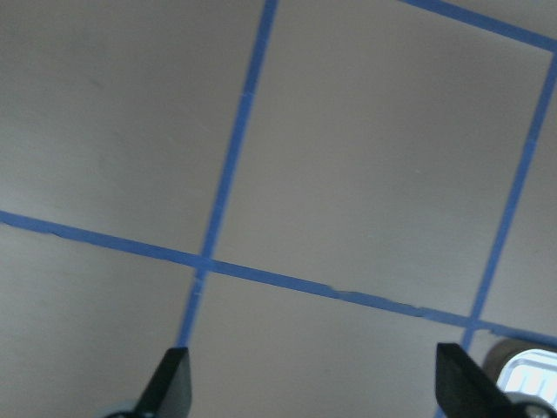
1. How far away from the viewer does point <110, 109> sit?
Its depth is about 29.3 centimeters.
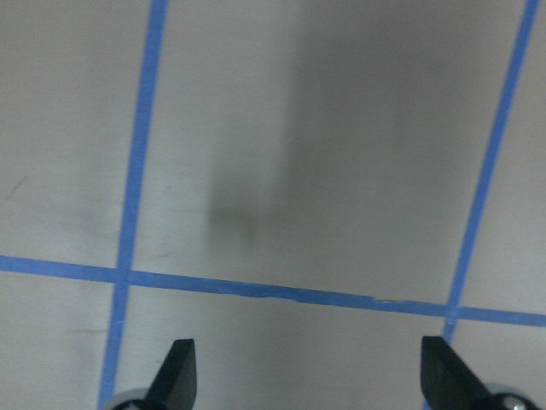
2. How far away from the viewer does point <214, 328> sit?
Its depth is about 27.9 centimeters.
